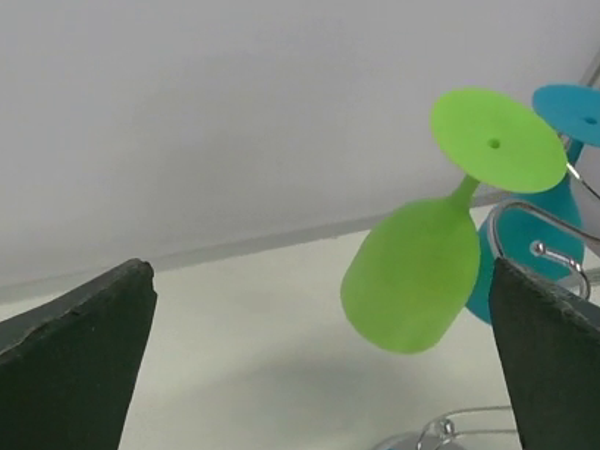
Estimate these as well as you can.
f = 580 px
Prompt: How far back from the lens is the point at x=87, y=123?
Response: 49.6 cm

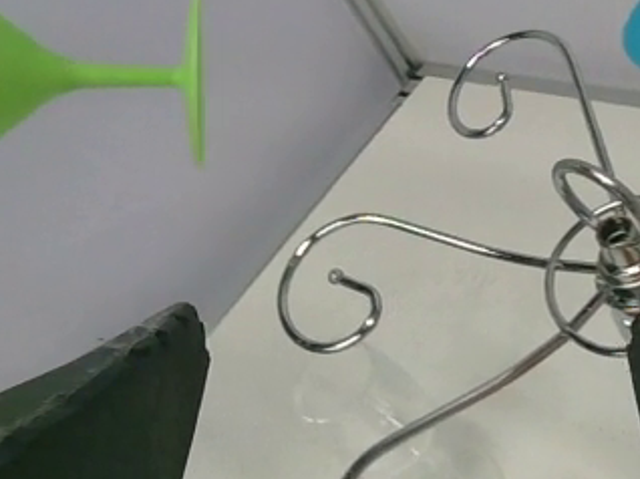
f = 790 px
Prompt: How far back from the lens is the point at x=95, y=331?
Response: 88.7 cm

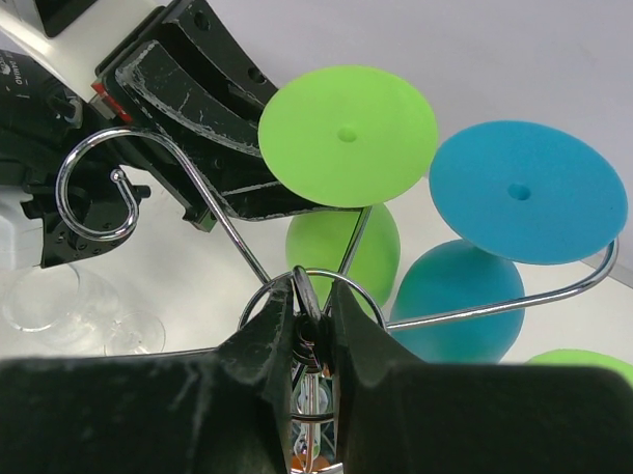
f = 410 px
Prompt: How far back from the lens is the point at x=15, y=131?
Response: 21.0 cm

